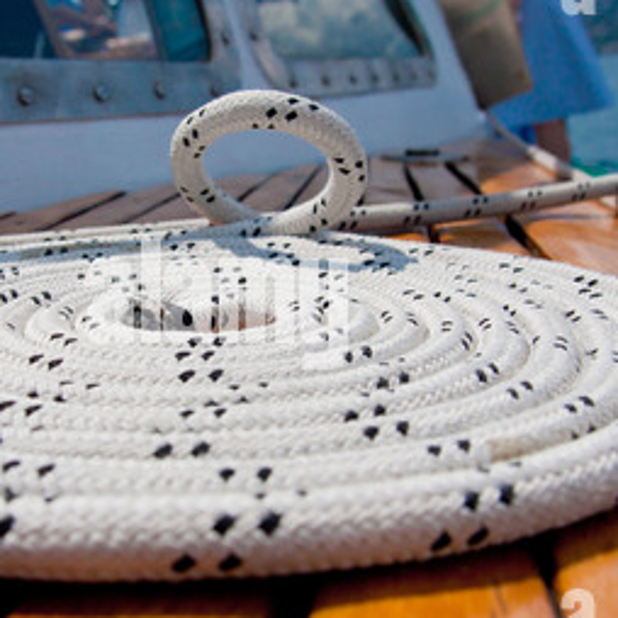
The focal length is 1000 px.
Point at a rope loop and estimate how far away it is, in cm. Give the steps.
Pixel: (271, 120)
Endpoints: (171, 147), (366, 173)
Size in the image = sqrt((366 - 171)^2 + (173 - 147)^2) = 197 px
Actual size: about 8.1 cm
Depth = focal length * actual size / size in the image = 1000 * 8.1 / 197 = 41.1 cm
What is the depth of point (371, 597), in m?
0.215
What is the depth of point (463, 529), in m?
0.219
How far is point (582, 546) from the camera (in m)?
0.227
